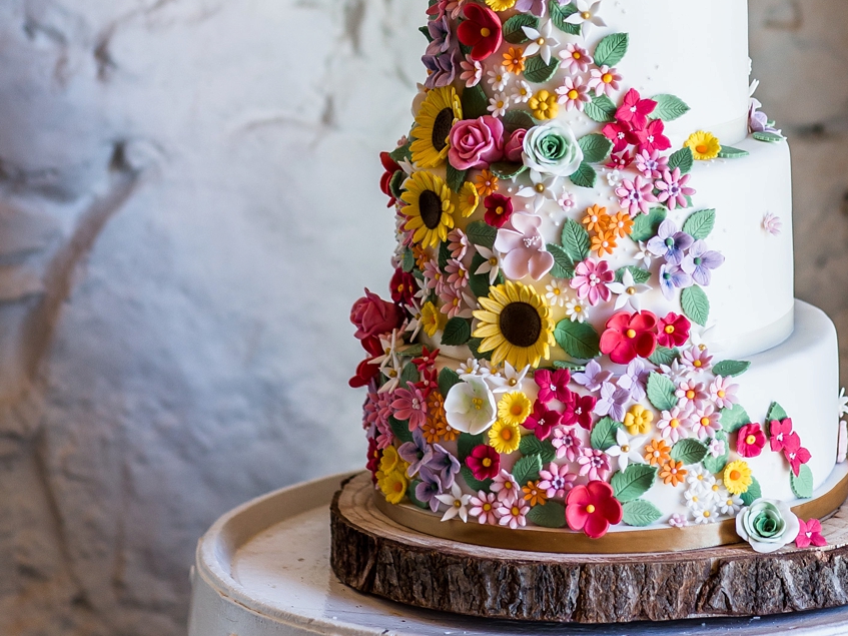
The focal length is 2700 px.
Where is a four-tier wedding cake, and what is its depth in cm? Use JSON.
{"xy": [597, 195], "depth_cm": 172.0}
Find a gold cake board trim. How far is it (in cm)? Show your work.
Location: (604, 542)
Opposite edges: (391, 520), (845, 499)
Size in the image = √((845 - 391)² + (520 - 499)²) = 454 px
Real size ≈ 28.7 cm
Distance from the camera = focal length × real size / size in the image = 2700 × 28.7 / 454 = 170.7 cm
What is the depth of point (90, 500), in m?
2.214
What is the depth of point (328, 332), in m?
2.312
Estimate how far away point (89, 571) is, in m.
2.218
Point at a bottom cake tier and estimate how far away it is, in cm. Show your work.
Location: (631, 450)
Opposite edges: (378, 482), (843, 425)
Size in the image = √((843 - 378)² + (482 - 425)²) = 468 px
Real size ≈ 29.6 cm
Distance from the camera = focal length × real size / size in the image = 2700 × 29.6 / 468 = 170.8 cm
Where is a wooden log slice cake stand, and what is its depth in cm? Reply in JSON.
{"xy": [649, 574], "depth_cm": 166.0}
